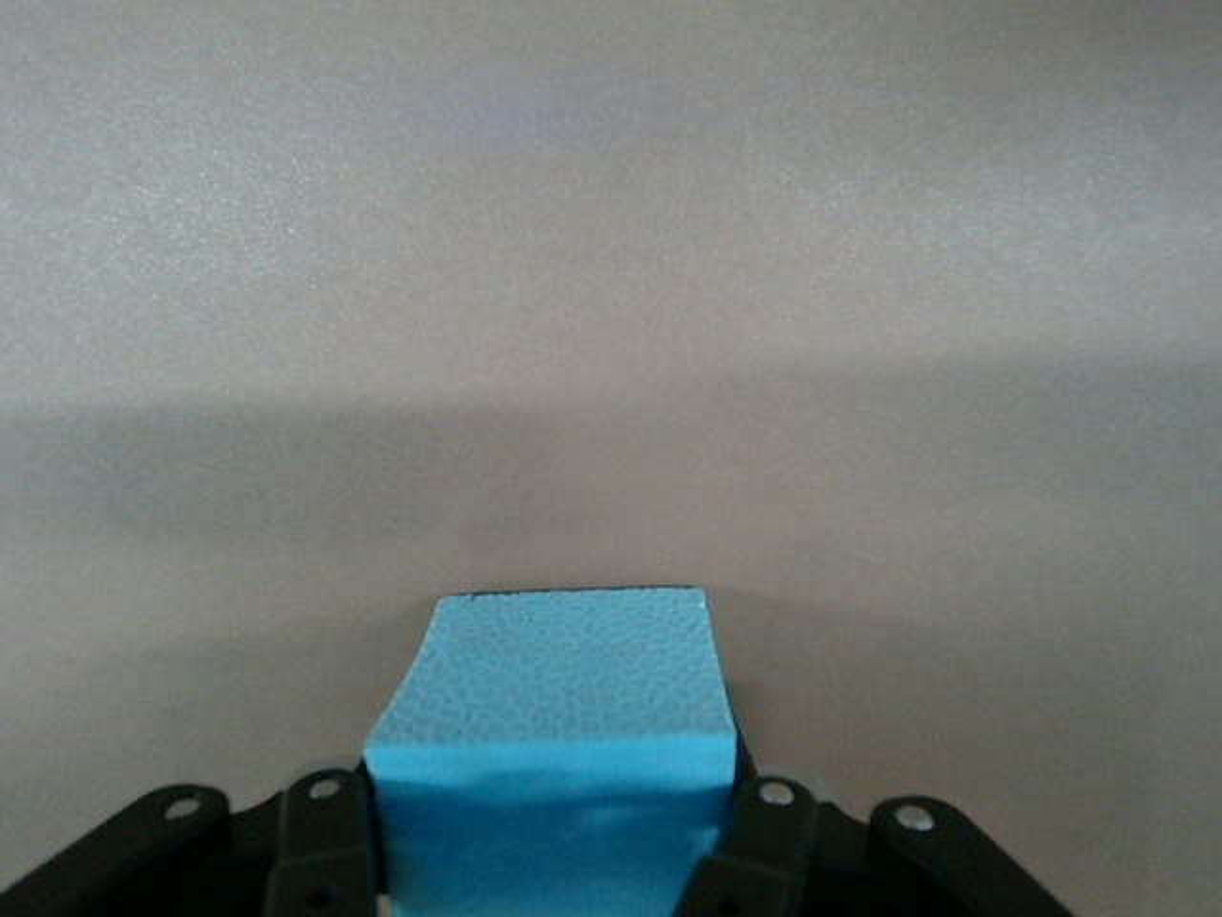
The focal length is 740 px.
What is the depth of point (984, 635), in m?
0.169
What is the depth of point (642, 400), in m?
0.159
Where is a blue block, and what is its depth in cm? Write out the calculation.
Position in the image: (548, 755)
Endpoints: (365, 752), (734, 752)
Apparent size = 734 - 365 = 369 px
Actual size ≈ 5.6 cm
Distance from the camera = focal length × actual size / apparent size = 740 × 5.6 / 369 = 11.2 cm
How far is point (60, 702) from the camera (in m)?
0.176
